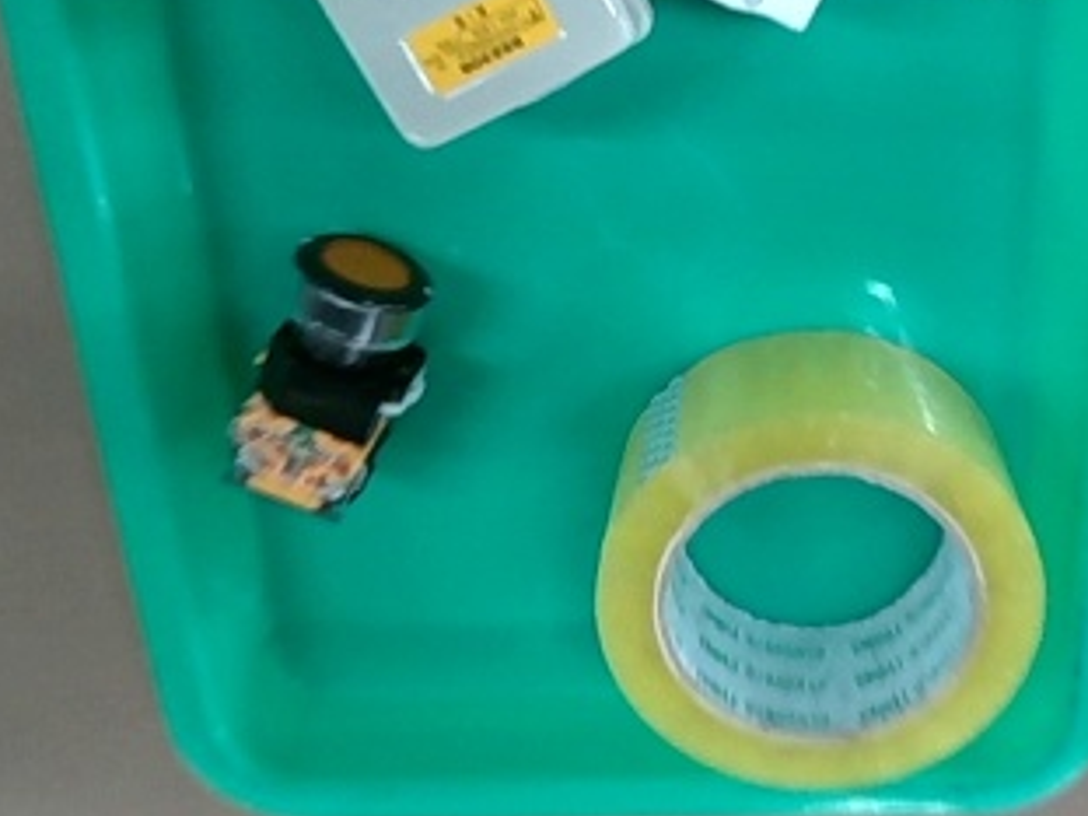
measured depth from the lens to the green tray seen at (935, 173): 339 mm
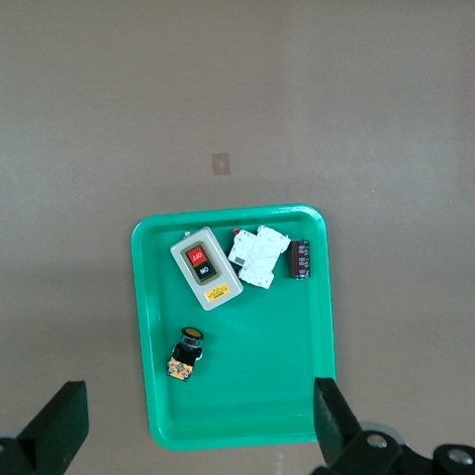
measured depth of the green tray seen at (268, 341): 550 mm
